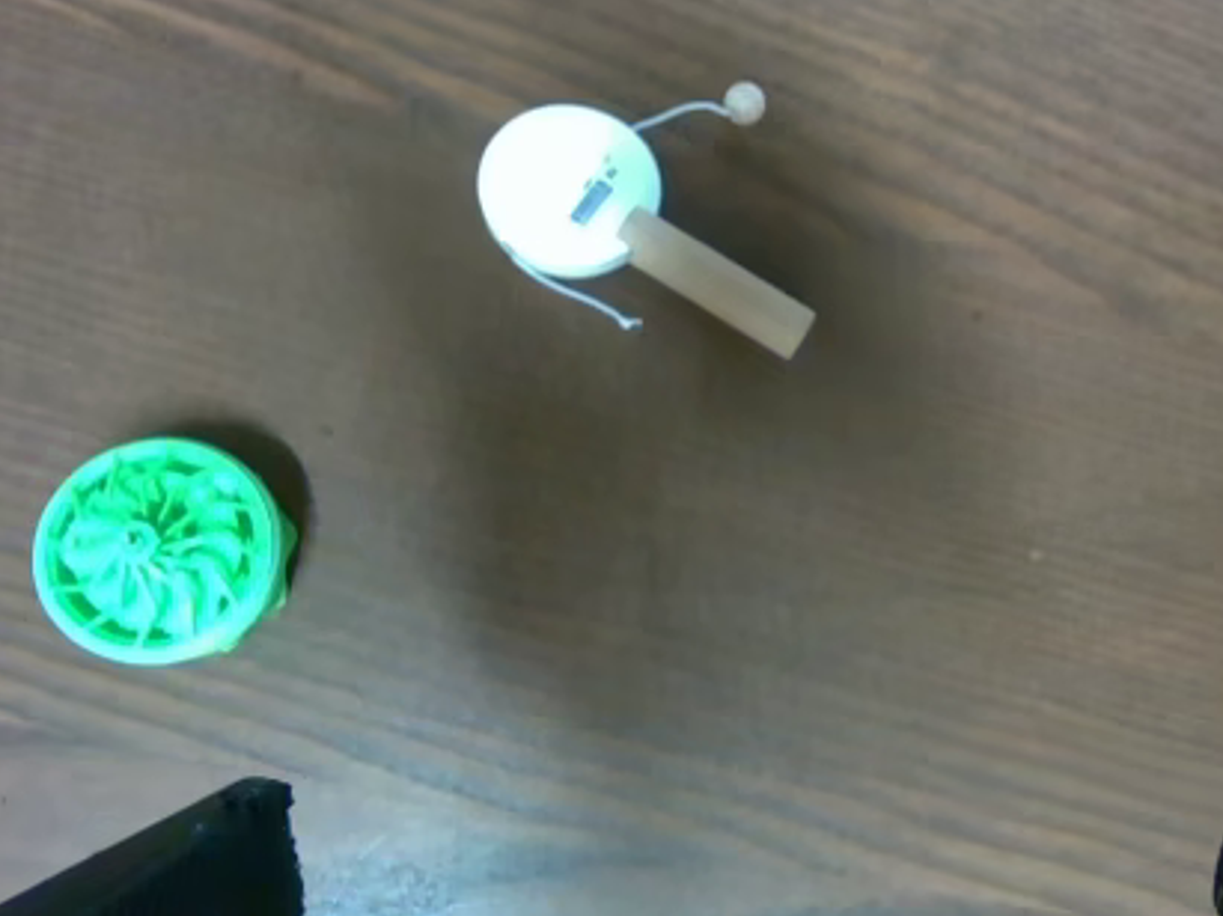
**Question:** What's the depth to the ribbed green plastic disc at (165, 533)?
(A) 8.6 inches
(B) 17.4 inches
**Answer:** A

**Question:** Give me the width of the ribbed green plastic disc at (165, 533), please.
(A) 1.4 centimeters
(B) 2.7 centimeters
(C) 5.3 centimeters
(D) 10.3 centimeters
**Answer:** C

